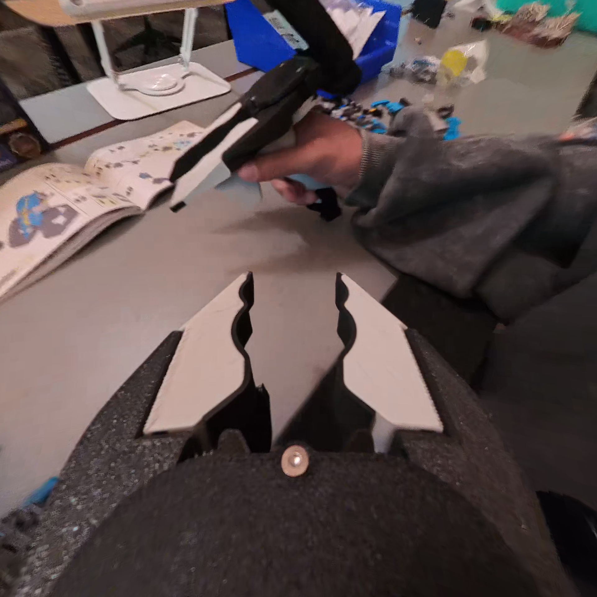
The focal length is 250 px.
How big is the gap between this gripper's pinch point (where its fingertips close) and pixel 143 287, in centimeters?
19.3

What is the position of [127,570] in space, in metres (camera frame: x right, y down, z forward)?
(-0.026, 0.042, 0.038)

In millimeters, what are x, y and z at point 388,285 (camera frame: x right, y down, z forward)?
(99, -14, 274)

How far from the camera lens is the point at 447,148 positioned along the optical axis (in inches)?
8.57

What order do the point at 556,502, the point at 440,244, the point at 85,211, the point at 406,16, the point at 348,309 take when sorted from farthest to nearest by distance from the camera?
the point at 406,16 > the point at 85,211 > the point at 440,244 > the point at 556,502 > the point at 348,309

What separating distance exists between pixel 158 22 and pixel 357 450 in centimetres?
359.2

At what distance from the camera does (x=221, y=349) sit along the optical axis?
0.083 meters

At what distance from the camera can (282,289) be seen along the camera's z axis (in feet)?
0.871

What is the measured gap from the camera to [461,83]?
0.560m

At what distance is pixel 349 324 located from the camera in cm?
10.0

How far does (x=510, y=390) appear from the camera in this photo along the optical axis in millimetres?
198

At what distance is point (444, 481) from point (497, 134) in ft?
2.022

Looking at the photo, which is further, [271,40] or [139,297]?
[271,40]

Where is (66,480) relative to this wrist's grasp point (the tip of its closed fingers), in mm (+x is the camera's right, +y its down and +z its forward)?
(-48, 52, -101)

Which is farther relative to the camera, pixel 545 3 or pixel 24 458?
pixel 545 3

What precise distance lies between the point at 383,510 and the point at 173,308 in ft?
0.815

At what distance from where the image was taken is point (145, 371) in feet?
0.248

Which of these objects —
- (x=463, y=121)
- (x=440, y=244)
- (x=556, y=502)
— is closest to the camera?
(x=556, y=502)

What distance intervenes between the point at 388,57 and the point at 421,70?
8.8cm

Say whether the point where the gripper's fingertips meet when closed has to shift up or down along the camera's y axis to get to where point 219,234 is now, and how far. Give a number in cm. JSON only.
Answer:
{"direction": "up", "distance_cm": 6.2}

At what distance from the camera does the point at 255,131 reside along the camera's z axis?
0.601 ft

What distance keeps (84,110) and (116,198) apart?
278 millimetres

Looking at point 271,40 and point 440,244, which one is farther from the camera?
point 271,40

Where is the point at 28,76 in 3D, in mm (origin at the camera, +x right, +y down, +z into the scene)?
(-2036, -1672, 1890)

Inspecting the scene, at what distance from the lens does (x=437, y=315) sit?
0.234 metres

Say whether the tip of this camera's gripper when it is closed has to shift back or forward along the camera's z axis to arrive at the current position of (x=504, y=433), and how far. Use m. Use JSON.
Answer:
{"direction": "forward", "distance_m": 0.029}

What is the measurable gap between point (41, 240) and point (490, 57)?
104.3 centimetres
